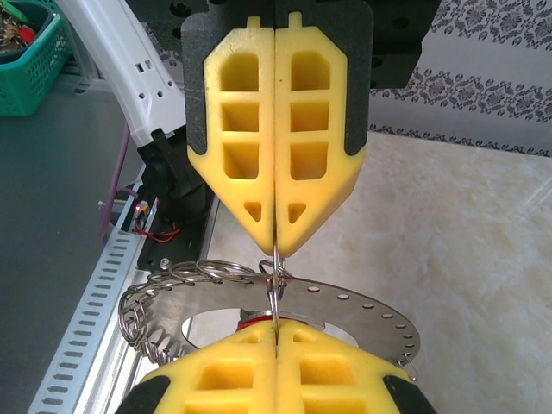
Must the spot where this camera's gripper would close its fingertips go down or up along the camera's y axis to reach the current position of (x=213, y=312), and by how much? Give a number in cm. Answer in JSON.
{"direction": "down", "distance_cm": 8.3}

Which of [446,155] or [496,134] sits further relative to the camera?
[496,134]

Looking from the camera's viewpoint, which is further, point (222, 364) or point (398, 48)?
point (398, 48)

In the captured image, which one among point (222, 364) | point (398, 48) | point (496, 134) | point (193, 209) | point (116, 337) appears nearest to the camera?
point (222, 364)

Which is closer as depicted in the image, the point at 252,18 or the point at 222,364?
the point at 222,364

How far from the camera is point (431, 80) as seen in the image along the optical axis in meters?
0.638

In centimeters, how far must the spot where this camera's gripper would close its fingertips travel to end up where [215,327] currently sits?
31.3

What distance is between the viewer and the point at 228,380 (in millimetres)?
73

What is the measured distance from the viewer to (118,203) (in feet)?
1.568

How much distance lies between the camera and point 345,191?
0.098 metres

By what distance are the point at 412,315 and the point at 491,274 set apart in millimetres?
149

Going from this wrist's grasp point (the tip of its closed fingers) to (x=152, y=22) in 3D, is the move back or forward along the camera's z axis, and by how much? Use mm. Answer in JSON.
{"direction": "forward", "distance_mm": 21}

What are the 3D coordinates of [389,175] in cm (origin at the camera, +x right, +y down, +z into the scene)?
(19.3, -6.0, 57.9)

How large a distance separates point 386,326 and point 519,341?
1.296ft

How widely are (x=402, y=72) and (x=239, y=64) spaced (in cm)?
7.3

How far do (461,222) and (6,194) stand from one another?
0.664 metres

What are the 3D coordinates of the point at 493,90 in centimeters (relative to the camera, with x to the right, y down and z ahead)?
(41.8, -23.1, 64.4)

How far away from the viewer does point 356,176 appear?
0.317ft

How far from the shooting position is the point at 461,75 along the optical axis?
0.626 meters

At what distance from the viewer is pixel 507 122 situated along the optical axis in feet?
2.279

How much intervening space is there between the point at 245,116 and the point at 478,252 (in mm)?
510

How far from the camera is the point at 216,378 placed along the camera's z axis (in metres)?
0.072

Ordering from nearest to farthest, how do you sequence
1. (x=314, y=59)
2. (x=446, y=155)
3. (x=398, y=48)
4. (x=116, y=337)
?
1. (x=314, y=59)
2. (x=398, y=48)
3. (x=116, y=337)
4. (x=446, y=155)

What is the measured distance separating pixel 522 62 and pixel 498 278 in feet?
1.322

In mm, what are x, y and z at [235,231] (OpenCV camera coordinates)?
(-57, 29, 468)

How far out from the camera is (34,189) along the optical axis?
46.9 cm

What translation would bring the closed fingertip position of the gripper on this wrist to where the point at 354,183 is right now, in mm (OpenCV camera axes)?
(22, -43, 6)
